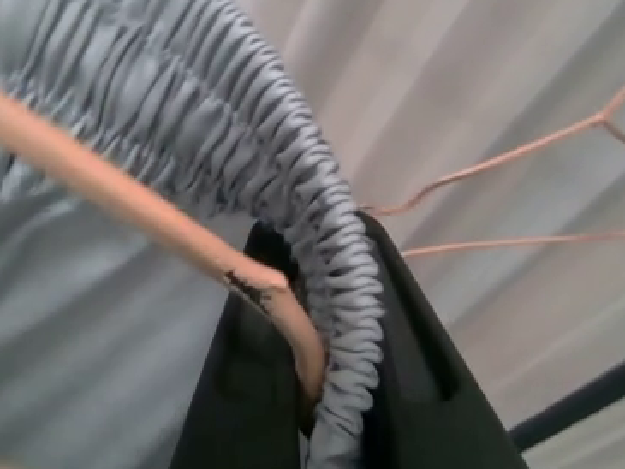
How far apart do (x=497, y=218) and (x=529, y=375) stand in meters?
0.410

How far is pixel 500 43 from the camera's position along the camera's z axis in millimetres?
990

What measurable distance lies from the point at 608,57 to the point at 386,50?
1.236 feet

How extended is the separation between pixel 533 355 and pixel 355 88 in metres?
0.709

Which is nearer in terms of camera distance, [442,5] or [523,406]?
[442,5]

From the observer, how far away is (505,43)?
98.7 centimetres

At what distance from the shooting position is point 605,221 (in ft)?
3.507

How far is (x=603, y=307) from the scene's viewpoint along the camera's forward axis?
3.770 ft

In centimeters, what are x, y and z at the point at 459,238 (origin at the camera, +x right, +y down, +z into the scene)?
(30.4, 1.0, 119.7)

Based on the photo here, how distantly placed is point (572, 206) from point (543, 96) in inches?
8.45

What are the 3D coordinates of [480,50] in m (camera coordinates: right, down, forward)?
(0.293, -0.326, 1.012)

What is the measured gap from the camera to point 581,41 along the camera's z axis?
93.3 cm

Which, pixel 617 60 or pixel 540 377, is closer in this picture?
pixel 617 60

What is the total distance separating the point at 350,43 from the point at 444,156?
293 millimetres

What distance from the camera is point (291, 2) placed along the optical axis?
1.121 m

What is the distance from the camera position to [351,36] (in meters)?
1.101

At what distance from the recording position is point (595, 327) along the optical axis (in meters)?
1.175

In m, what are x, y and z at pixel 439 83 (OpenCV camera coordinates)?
(0.234, -0.286, 1.071)

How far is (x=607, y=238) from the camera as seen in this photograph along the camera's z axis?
1.082 meters

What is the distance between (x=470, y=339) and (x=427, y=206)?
356 mm
